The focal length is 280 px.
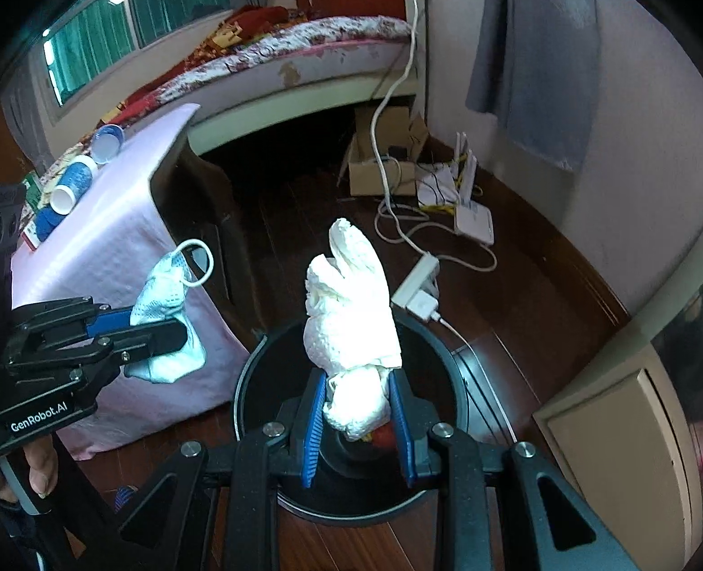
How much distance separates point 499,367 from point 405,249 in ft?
1.19

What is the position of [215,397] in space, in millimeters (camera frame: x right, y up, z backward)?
(-245, -195, -422)

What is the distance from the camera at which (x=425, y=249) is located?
0.68 m

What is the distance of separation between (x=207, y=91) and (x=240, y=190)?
0.45 meters

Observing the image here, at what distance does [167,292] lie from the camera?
0.387 ft

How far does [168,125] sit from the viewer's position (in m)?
0.35

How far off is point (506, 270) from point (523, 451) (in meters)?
0.66

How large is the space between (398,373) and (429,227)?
0.67 metres

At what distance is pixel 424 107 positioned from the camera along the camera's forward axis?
0.83 m

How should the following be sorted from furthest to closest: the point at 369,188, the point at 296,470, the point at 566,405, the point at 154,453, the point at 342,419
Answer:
the point at 369,188, the point at 154,453, the point at 566,405, the point at 342,419, the point at 296,470

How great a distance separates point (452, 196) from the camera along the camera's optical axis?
72.6 cm

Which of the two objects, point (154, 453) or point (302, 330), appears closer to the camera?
point (302, 330)

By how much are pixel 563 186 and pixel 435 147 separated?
0.53 meters

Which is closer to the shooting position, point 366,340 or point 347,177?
point 366,340

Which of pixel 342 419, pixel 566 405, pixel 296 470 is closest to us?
pixel 296 470

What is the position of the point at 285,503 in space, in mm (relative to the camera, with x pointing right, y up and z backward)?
(-62, -198, -190)

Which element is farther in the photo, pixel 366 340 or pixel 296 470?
pixel 366 340

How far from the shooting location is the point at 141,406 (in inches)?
13.70

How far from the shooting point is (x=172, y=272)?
124mm

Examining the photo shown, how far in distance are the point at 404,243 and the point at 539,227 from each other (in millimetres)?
391

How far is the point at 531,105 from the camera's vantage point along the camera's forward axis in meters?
0.33

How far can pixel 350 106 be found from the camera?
33.67 inches

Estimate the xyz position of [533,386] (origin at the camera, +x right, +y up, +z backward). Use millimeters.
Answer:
(368, -198, -442)
